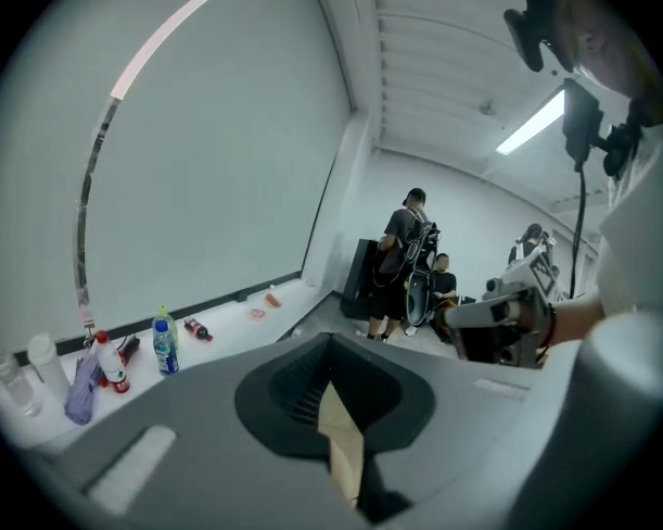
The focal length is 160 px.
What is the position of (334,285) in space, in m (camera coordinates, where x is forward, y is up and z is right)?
(2.870, -0.355, 0.058)

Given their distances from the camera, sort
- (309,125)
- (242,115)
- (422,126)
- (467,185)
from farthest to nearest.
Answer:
(467,185) → (422,126) → (309,125) → (242,115)

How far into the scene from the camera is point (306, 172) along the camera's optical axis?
1.231 meters

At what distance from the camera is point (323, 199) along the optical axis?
1753mm

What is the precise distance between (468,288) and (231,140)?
3584 millimetres

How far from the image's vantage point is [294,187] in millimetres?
1149

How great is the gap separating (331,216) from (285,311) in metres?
1.126

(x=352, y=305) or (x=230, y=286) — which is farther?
(x=352, y=305)

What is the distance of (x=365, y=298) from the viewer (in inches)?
90.48

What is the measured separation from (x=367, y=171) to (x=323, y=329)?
260.6cm

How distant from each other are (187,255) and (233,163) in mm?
454

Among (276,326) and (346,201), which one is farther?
(346,201)

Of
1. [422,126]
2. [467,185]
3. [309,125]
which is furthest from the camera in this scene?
[467,185]

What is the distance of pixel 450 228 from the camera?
2400 millimetres

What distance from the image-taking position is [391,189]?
2543 mm

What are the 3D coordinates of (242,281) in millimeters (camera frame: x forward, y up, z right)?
(944, -109, -554)

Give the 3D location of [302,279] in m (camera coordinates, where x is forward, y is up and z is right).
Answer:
(1.884, -0.172, -0.341)

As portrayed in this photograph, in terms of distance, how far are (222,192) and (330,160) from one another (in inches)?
53.68

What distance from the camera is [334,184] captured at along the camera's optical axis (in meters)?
1.718

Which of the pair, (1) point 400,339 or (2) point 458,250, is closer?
(1) point 400,339

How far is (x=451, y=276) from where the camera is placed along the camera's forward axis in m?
2.307

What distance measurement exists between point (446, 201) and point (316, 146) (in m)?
2.403

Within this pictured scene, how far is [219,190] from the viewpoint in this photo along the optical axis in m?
0.586
